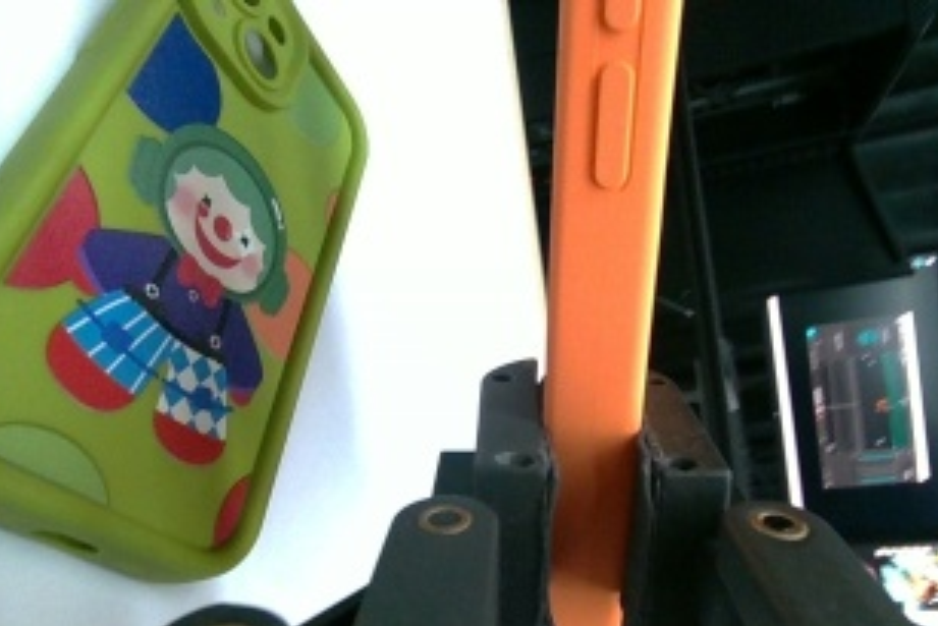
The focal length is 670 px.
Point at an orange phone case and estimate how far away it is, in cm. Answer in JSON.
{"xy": [618, 59], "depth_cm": 7.1}
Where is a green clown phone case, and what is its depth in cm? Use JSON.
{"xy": [87, 352], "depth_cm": 11.6}
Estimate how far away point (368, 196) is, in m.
0.24
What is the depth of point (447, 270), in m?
0.30
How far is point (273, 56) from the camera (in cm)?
17.5
